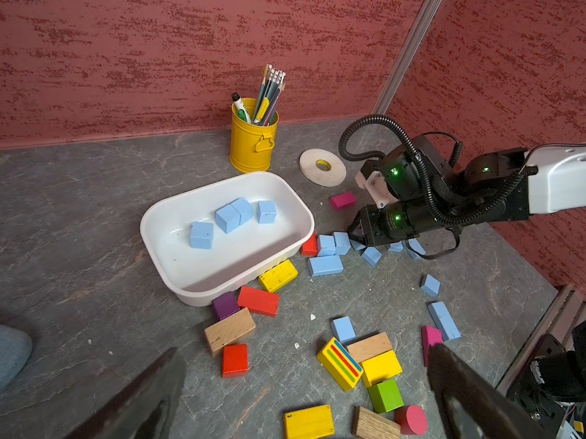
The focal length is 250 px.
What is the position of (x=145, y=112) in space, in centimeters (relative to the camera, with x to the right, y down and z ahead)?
(-30.6, -21.0, 53.1)

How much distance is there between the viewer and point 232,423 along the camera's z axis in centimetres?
29.8

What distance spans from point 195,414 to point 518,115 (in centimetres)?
86.9

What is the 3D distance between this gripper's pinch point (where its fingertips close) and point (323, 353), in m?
0.276

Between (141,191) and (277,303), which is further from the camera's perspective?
(141,191)

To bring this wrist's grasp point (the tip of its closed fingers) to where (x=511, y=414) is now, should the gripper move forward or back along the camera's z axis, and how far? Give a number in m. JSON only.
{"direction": "back", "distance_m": 0.036}

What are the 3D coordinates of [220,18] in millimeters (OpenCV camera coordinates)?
(-135, -354, 467)

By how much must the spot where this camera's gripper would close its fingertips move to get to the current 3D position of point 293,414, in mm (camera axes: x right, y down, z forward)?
(-4, 173, 207)

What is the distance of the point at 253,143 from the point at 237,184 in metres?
0.096

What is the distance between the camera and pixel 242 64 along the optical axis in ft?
1.799

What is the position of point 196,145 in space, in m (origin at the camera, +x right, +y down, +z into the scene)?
(-0.214, -0.155, 0.564)

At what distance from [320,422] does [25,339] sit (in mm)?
342

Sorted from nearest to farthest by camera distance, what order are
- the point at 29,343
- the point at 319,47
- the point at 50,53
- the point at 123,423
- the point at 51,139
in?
the point at 123,423, the point at 29,343, the point at 50,53, the point at 51,139, the point at 319,47

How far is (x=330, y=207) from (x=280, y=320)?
0.262 m

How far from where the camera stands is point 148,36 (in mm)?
439

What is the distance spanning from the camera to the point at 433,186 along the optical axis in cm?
30.9

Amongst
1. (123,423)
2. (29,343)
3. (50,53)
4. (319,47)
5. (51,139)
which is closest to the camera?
(123,423)

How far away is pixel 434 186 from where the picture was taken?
1.017 feet

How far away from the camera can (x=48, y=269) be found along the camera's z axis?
0.352 m

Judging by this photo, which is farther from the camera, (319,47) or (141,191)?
(319,47)

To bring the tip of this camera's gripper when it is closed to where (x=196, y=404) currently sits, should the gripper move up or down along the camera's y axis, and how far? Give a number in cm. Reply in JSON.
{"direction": "down", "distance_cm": 15.5}

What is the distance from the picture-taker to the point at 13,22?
36.3cm

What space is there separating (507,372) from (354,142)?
0.602 meters

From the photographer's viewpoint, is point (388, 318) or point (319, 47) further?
point (319, 47)

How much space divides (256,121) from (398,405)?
0.495m

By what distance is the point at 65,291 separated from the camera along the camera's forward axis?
0.341 meters

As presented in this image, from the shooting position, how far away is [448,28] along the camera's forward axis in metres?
0.665
